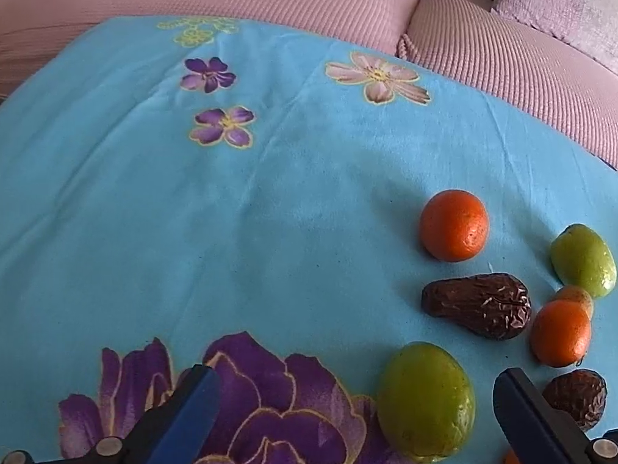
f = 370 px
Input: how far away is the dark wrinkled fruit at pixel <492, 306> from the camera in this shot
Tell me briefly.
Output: 169 mm from the camera.
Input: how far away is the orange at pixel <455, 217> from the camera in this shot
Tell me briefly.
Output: 184 mm from the camera.
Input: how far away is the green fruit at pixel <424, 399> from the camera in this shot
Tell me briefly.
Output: 127 mm from the camera.
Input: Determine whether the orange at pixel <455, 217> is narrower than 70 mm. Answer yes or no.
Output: yes
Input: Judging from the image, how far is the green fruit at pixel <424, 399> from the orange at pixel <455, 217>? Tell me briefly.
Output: I'd say 95 mm.
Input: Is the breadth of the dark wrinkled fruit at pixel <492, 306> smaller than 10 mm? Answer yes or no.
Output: no
